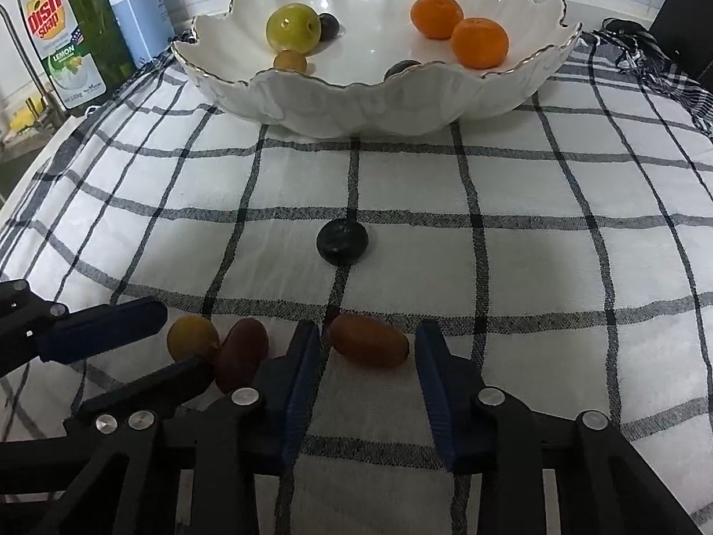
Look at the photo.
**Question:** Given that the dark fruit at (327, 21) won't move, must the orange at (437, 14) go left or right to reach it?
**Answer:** left

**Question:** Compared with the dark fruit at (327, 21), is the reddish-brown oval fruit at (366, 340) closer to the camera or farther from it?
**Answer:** closer

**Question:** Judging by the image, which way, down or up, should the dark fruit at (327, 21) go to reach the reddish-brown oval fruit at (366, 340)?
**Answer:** down

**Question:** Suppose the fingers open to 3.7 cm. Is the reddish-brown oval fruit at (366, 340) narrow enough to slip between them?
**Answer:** Yep

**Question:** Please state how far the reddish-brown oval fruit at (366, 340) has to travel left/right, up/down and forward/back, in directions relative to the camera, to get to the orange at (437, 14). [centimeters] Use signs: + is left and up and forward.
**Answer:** -6, 23, 14

